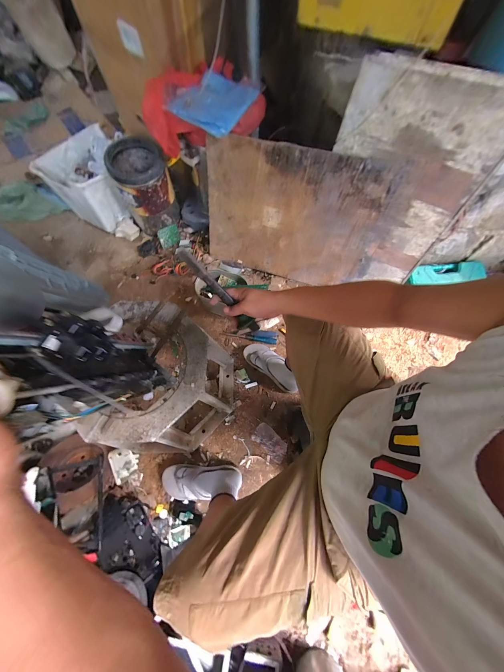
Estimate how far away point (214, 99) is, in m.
0.83
